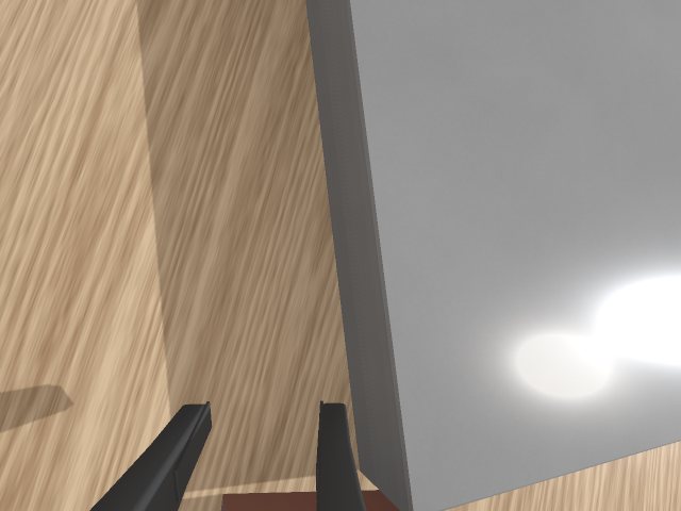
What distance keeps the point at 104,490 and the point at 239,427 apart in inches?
1.53

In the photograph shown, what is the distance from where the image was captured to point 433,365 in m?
0.12

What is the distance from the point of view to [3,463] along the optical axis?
119 millimetres

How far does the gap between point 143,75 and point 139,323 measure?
0.08 metres

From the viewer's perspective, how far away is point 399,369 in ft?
0.38

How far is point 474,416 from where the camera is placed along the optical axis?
0.12 metres

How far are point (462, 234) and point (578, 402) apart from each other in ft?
0.19

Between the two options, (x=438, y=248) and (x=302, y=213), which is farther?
(x=302, y=213)

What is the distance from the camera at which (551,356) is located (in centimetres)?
12.9

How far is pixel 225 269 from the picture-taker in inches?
5.57

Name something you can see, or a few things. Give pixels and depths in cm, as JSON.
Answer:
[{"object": "box", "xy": [503, 234], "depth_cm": 12.9}]

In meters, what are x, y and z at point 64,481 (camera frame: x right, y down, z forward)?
(-0.075, 0.061, 0.122)

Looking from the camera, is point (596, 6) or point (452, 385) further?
point (596, 6)

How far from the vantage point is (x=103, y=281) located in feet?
0.43

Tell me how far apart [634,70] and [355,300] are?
12.2cm

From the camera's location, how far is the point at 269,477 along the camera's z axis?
13.8cm

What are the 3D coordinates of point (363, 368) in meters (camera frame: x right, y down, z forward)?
(0.007, 0.034, 0.135)
